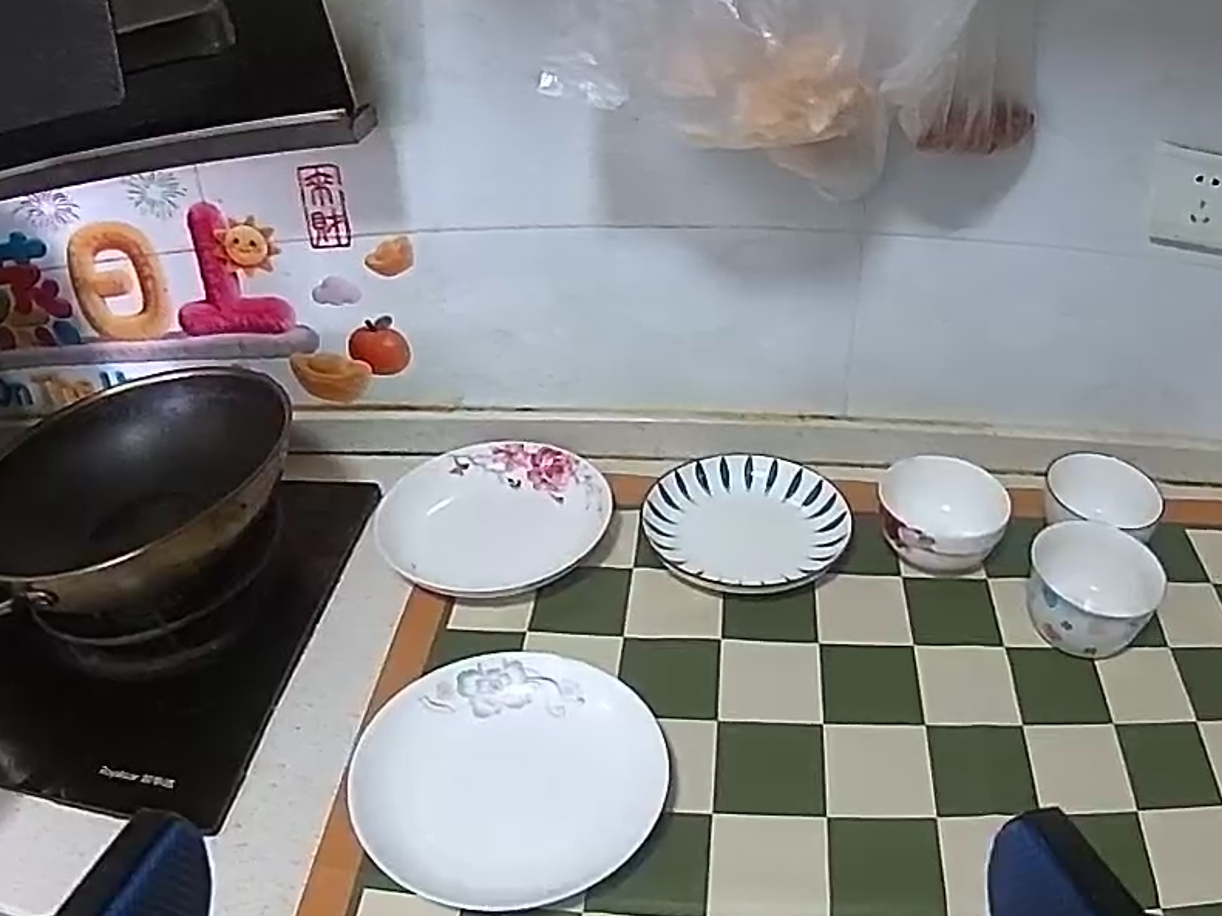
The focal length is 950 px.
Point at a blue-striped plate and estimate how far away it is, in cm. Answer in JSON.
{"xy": [729, 522], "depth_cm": 81.9}
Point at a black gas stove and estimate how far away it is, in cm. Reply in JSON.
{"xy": [27, 717], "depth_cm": 67.5}
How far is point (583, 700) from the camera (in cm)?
66.3
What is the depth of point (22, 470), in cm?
75.8
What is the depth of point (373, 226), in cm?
81.1
